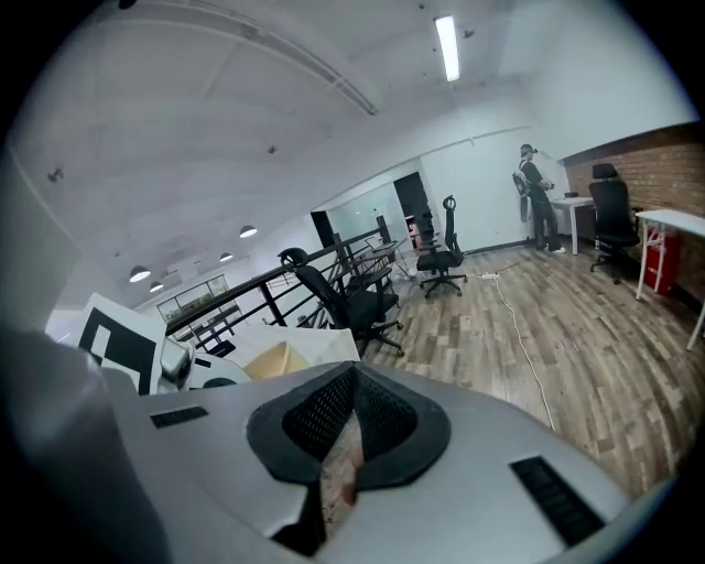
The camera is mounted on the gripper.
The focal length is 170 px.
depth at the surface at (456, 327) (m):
1.38
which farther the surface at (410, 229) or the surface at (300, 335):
surface at (410, 229)
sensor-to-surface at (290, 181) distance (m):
4.19
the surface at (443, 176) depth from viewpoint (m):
2.70
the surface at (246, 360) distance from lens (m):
0.55
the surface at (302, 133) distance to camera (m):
2.84
